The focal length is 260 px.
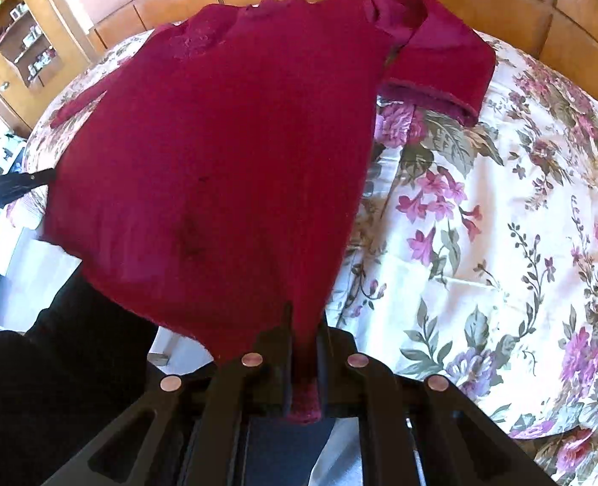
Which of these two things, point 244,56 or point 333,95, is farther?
point 244,56

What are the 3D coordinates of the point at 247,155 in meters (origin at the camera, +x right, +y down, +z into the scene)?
(-0.038, -0.064, 0.181)

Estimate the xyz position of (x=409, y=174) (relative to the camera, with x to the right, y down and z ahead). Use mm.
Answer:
(79, -50, 172)

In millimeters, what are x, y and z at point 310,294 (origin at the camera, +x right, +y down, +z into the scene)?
(5, 25, 124)

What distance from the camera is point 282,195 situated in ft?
0.522

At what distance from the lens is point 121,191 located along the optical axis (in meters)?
0.192

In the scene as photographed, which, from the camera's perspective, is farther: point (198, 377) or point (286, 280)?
point (286, 280)

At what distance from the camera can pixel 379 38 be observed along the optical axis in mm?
218

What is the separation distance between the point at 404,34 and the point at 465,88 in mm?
112

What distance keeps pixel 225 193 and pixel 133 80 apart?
0.995 feet

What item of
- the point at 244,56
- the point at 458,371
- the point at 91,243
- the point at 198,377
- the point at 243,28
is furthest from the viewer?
the point at 243,28

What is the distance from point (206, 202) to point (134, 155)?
0.115 metres

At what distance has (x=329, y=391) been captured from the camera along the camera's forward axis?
0.068m

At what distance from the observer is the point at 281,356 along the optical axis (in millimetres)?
81

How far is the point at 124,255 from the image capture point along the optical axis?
0.558 ft

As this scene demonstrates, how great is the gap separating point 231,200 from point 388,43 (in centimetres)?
24.8

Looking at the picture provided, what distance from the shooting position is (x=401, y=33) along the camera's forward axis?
0.222m

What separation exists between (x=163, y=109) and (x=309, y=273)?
237mm

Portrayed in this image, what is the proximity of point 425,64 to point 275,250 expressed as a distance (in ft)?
0.774

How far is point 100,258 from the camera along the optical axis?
0.175 metres

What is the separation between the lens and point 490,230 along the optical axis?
0.145 meters

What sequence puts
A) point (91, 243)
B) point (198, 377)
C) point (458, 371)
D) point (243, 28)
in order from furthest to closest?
1. point (243, 28)
2. point (91, 243)
3. point (458, 371)
4. point (198, 377)

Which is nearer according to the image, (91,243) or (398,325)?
(398,325)
